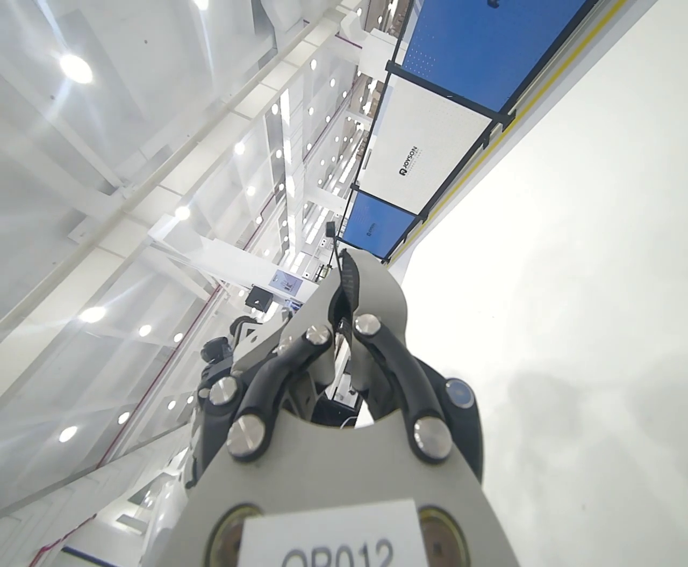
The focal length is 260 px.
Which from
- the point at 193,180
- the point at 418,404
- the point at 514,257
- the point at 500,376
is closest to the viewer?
the point at 418,404

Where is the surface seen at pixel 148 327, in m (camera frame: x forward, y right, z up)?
(4.698, -3.971, -1.113)

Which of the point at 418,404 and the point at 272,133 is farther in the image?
the point at 272,133

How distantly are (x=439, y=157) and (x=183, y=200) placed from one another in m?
3.866

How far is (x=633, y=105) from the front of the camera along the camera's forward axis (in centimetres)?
21.4

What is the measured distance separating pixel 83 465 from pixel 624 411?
7.440 m

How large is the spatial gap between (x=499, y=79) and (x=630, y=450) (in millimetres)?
2556

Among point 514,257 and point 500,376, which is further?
point 514,257

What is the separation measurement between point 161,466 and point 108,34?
7716 millimetres

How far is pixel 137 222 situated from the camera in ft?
11.432

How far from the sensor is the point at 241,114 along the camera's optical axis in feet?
14.378

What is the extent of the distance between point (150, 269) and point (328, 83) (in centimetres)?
613.3

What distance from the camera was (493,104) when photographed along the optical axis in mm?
2009

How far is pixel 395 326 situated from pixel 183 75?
543.0 centimetres

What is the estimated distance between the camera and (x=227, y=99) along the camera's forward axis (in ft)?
14.863

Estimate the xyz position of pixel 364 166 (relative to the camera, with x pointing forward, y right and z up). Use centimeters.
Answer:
(300.2, 19.7, 129.9)

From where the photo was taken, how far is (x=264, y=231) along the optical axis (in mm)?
6402

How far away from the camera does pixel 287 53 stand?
4870 millimetres

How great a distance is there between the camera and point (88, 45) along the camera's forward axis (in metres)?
2.687

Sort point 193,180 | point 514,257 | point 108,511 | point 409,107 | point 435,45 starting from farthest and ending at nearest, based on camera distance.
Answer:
point 108,511 > point 193,180 > point 409,107 > point 435,45 > point 514,257

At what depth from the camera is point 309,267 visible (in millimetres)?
6642

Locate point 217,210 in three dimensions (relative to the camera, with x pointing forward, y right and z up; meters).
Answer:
(4.995, -2.740, 1.277)

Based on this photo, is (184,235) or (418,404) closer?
(418,404)
